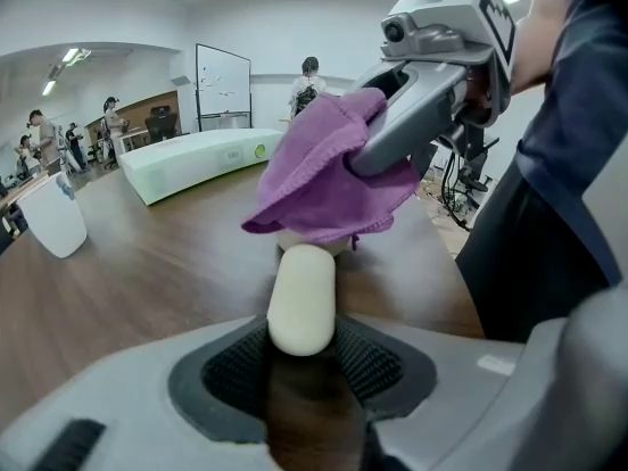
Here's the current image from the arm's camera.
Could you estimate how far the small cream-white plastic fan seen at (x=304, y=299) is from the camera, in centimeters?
It's roughly 9.7 cm from the lens.

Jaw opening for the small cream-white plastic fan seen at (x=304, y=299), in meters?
Looks like 0.040 m.

